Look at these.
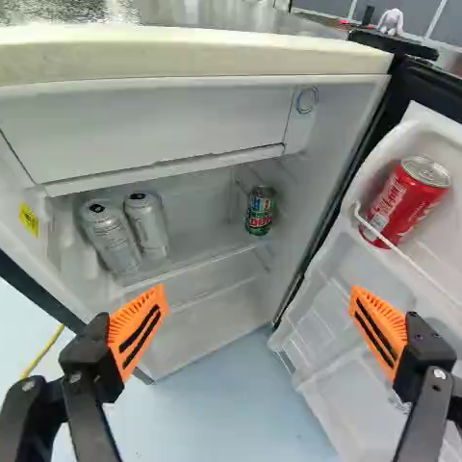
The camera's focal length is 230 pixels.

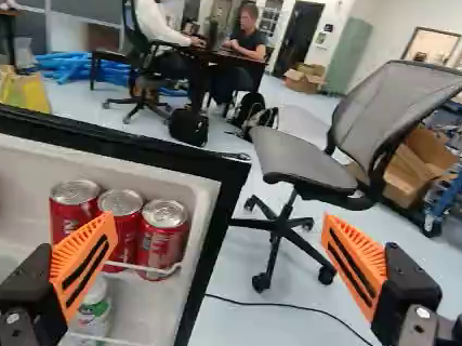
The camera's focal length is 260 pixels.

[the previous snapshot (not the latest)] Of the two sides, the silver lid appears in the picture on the right.
